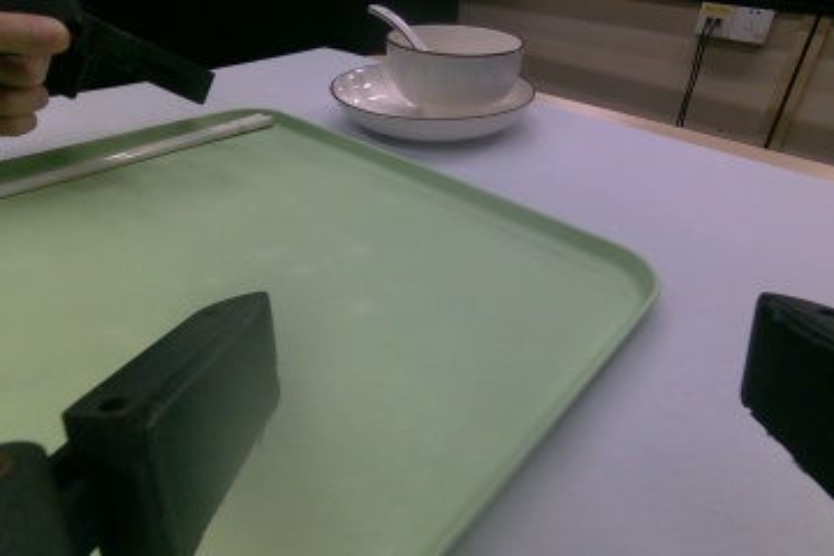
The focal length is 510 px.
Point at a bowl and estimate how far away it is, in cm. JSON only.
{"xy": [452, 77], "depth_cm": 38.3}
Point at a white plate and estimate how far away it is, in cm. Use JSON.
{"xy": [364, 91], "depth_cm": 47.0}
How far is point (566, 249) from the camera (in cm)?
28.4
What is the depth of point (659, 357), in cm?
22.4
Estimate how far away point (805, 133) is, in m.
1.324
